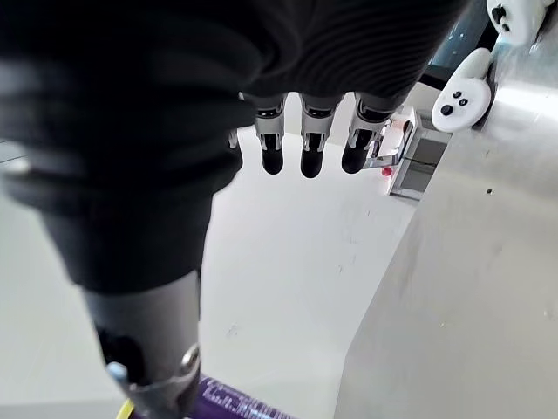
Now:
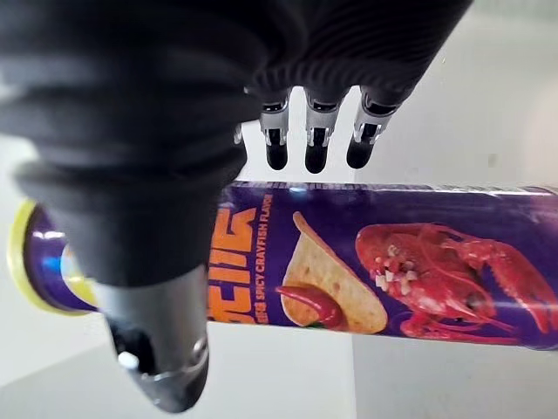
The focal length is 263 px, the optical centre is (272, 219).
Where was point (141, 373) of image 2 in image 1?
on the gripper
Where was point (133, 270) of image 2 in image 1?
on the gripper
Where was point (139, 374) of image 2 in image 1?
on the gripper
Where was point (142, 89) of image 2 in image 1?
on the gripper
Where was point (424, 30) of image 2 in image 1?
on the gripper
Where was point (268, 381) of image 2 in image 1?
out of view
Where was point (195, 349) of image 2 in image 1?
on the gripper
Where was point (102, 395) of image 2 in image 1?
out of view
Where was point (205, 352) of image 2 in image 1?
on the gripper
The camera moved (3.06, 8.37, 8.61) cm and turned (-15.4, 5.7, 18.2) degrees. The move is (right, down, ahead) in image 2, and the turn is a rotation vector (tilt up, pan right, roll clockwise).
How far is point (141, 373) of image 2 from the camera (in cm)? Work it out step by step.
Same point in image 1: it moves with the camera, so can't triangulate
Estimated depth ≈ 7.0 cm
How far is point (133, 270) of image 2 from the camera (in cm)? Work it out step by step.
Same point in image 1: it moves with the camera, so can't triangulate
Estimated depth ≈ 5.6 cm
